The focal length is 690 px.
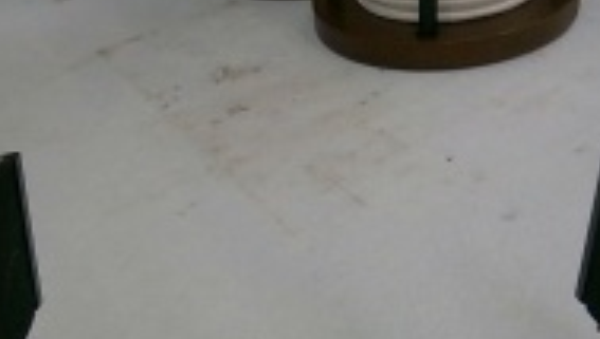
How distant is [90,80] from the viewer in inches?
11.72

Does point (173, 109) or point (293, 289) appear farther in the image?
point (173, 109)

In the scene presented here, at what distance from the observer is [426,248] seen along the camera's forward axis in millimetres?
183

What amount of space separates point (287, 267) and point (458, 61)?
0.116 meters

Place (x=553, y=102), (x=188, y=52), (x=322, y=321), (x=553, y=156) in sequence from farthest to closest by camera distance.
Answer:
(x=188, y=52) > (x=553, y=102) > (x=553, y=156) > (x=322, y=321)

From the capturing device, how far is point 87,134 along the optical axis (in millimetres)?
259

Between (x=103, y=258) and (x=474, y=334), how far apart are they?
10.6 centimetres

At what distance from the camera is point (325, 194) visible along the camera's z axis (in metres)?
0.208

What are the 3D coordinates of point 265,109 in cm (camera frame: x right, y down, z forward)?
(-1.3, -2.2, 25.5)

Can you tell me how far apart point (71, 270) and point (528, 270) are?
12.4cm

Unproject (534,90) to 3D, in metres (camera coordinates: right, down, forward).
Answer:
(0.079, -0.026, 0.241)

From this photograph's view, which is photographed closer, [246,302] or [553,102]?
[246,302]

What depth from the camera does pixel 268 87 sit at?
27.0cm

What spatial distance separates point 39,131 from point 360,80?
0.125 metres

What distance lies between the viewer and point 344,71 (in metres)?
0.271

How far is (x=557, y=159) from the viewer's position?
0.679ft

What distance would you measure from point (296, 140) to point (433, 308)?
0.289ft

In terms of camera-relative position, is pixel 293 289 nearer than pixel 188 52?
Yes

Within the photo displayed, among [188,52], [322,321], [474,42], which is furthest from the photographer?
[188,52]

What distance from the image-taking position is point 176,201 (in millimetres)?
215

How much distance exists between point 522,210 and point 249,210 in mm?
77

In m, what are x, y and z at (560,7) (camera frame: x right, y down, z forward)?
(0.095, -0.059, 0.266)

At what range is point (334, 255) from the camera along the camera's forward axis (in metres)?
0.185
